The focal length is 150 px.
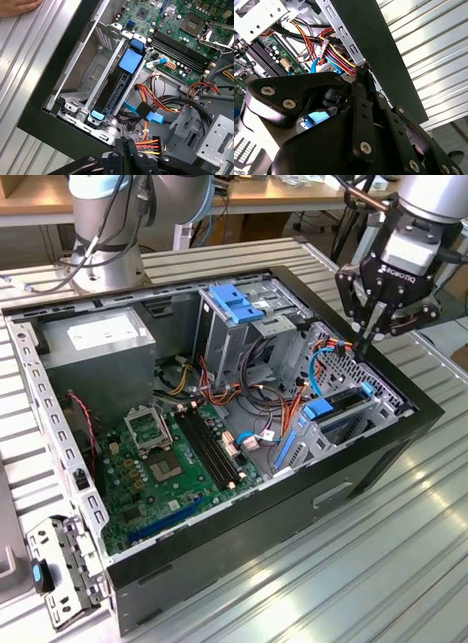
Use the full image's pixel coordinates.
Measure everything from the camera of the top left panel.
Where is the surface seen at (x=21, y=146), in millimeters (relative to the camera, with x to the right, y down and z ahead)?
(-164, 98, 244)

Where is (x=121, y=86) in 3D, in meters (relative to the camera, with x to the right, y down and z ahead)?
(0.006, -0.004, 0.194)

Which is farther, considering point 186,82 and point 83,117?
point 186,82

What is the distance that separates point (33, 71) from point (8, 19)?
5.54 inches

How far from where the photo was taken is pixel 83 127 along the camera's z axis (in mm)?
180

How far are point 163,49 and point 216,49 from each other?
0.112m

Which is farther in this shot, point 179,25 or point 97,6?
point 179,25

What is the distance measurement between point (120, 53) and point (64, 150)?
143 millimetres

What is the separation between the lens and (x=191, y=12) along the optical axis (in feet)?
1.045

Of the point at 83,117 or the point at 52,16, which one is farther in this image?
the point at 52,16

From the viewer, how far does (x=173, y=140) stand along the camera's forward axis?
1.047ft

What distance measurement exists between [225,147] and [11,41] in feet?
1.551

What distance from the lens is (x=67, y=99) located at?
0.197 meters

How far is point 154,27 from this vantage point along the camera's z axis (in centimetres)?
32.2

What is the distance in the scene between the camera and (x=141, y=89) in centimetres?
29.1

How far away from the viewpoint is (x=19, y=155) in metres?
0.250

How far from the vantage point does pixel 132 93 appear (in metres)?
0.339
